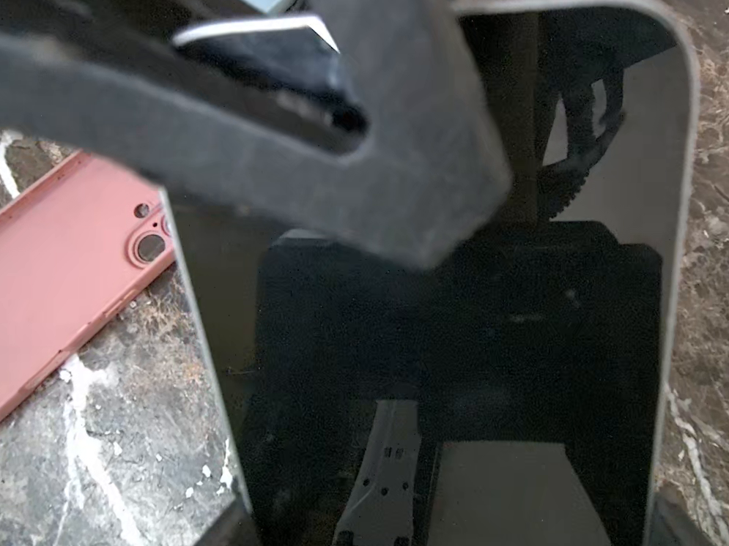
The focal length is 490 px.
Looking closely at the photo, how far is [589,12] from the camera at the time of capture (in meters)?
0.05

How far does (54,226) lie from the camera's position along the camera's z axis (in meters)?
0.28

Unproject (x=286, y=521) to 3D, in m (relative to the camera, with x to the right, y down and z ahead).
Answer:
(-0.012, 0.040, 0.092)

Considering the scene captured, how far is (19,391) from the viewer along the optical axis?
0.26 meters

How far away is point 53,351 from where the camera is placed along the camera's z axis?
266 mm

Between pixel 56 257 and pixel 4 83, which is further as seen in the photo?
pixel 56 257

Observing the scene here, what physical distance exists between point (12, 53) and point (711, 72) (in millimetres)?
351

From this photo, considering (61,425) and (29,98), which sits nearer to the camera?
(29,98)

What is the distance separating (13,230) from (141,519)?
148 mm

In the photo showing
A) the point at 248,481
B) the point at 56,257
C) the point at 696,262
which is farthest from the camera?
the point at 56,257

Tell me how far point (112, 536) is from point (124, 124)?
0.809 feet

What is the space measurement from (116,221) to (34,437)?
9.9 centimetres

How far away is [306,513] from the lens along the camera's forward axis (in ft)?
0.30

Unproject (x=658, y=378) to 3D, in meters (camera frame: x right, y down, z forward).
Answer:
(0.045, 0.015, 0.070)

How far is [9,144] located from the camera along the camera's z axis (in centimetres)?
29.2

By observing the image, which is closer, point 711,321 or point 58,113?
point 58,113

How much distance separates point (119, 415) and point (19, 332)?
6.2cm

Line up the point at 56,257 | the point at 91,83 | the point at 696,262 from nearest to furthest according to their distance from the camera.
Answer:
the point at 91,83
the point at 696,262
the point at 56,257

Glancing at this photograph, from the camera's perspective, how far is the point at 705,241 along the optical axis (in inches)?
9.89

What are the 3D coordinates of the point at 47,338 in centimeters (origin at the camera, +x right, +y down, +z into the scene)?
(-14.6, 2.8, 26.8)

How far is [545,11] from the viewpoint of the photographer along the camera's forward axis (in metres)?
0.05

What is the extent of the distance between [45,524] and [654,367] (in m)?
0.27

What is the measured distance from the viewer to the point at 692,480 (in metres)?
0.23
